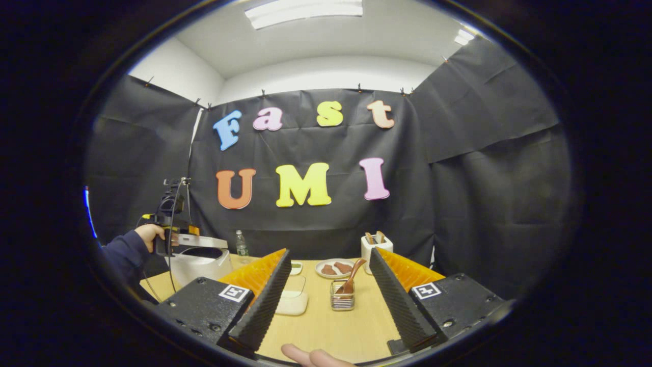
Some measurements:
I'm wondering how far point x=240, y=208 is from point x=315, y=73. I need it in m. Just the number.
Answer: 1.631
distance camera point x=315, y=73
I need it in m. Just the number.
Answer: 1.339
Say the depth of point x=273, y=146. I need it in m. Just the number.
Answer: 1.081
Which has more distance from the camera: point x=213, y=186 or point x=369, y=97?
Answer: point x=369, y=97
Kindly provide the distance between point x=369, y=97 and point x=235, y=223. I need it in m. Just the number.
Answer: 1.530
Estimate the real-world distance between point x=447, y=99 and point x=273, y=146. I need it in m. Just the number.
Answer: 1.292
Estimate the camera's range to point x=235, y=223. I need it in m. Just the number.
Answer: 0.962
